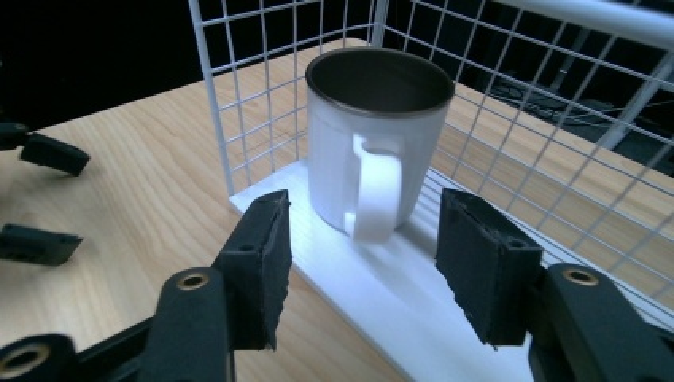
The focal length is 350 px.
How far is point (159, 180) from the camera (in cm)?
29.6
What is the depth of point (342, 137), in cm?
18.9
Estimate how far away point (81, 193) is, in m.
0.28
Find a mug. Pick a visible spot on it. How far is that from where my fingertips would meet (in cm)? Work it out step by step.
Where the fingertips would meet: at (363, 211), depth ≈ 11.2 cm
Mug: at (380, 93), depth ≈ 24.5 cm
Ahead = object depth - fingertip depth = 24.5 - 11.2 = 13.3 cm
Right of the fingertips ≈ 2.3 cm
Down from the fingertips ≈ -7.6 cm
Distance = √(ahead² + right² + down²) = √(13.3² + 2.3² + (-7.6)²) = 15.5 cm
